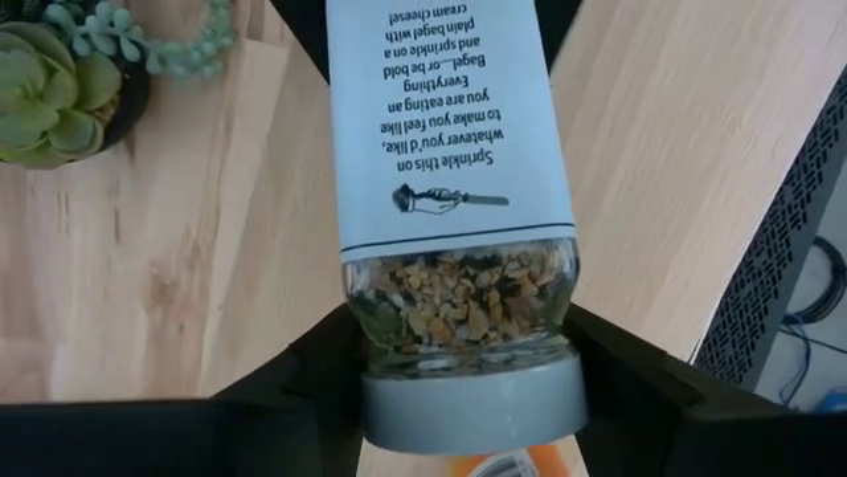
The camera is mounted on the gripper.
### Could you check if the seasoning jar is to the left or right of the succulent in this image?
Right

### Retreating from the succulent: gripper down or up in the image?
Down

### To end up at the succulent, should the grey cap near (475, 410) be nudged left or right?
Left

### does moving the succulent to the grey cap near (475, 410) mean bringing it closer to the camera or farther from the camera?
Closer

